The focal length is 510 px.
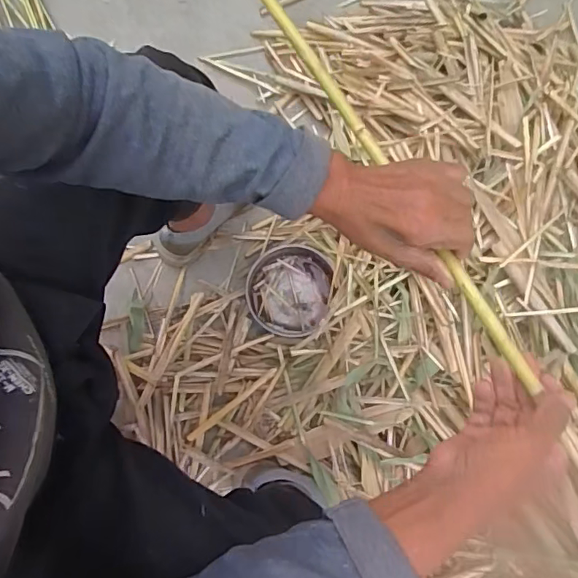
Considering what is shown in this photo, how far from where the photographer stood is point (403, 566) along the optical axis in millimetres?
345

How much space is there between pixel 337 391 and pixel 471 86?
0.575 m

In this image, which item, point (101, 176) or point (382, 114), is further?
point (382, 114)

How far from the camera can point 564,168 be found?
85.2 cm

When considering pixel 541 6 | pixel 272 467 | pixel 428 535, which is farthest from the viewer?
pixel 541 6

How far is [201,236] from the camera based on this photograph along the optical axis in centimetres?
92.0

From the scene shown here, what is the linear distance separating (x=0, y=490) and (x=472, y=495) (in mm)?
304

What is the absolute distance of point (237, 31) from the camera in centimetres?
113.2

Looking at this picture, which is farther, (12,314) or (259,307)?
(259,307)

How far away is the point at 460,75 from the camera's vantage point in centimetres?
93.4

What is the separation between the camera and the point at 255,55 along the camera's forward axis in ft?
3.517

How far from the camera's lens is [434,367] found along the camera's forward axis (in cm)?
83.2

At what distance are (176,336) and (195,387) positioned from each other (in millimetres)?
103

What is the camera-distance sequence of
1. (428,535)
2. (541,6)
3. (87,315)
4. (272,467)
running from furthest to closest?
(541,6) > (272,467) > (87,315) > (428,535)

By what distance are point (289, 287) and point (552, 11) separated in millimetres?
827

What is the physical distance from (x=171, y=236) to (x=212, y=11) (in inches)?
23.08

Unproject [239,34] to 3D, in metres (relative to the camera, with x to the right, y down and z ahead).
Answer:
(-0.112, -0.569, 1.134)

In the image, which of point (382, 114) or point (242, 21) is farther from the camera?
point (242, 21)

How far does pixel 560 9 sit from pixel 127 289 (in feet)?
3.539

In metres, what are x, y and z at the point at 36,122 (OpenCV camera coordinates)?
(-0.164, -0.108, 0.329)

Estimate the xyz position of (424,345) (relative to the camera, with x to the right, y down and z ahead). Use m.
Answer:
(0.222, 0.093, 0.833)

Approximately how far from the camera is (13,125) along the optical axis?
0.317 metres

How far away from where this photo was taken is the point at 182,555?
0.434 meters
